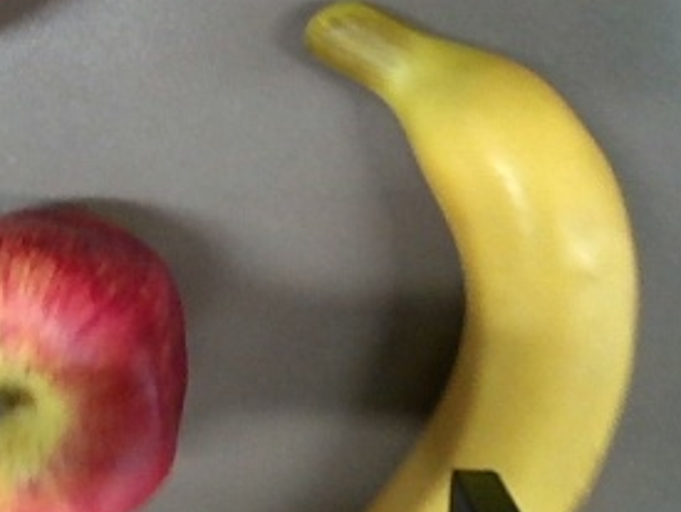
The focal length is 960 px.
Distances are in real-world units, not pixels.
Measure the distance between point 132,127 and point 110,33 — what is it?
0.97 inches

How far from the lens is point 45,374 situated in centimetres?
19.1

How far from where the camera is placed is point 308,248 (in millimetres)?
251

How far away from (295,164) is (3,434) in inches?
3.84

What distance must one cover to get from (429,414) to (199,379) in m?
0.062

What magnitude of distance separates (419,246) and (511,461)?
0.191ft

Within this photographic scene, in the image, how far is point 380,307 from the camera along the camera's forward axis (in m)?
0.256

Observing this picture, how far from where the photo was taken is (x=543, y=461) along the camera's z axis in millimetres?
223

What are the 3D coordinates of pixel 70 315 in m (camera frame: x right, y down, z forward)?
(-0.054, 0.012, 0.190)

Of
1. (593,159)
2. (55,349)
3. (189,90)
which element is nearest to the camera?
(55,349)

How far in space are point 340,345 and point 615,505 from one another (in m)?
0.085

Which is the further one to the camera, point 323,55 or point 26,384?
point 323,55

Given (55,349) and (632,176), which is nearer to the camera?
(55,349)

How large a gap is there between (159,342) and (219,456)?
7.1cm

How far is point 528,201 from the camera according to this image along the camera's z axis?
21.2 centimetres

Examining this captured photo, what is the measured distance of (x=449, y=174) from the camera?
0.716 ft

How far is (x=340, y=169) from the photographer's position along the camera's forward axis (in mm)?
246

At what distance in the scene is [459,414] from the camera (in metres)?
0.231

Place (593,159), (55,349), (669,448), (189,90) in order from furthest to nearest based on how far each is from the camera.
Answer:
(669,448)
(189,90)
(593,159)
(55,349)

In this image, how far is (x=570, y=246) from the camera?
0.702 ft

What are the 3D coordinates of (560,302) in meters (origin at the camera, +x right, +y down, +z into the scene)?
(0.047, 0.010, 0.215)

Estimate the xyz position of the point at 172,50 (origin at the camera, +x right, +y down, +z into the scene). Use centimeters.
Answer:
(-4.3, -5.2, 23.6)

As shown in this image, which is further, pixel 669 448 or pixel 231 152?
pixel 669 448
